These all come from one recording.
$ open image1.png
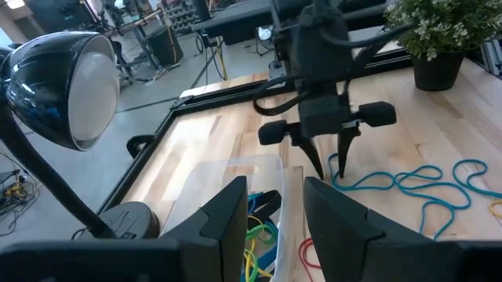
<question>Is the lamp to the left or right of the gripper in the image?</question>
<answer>left</answer>
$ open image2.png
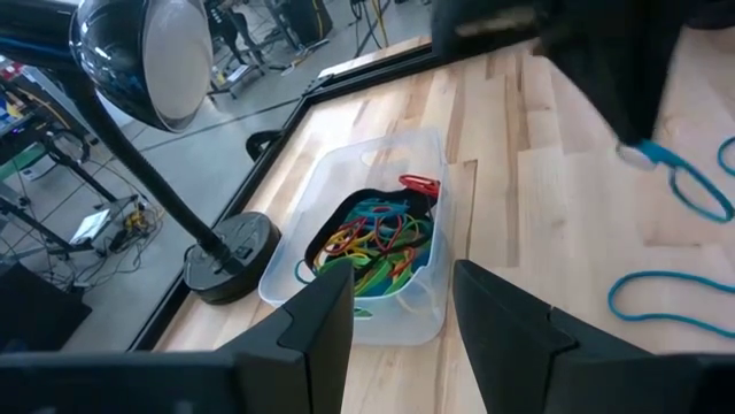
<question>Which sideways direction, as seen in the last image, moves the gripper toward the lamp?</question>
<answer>left</answer>
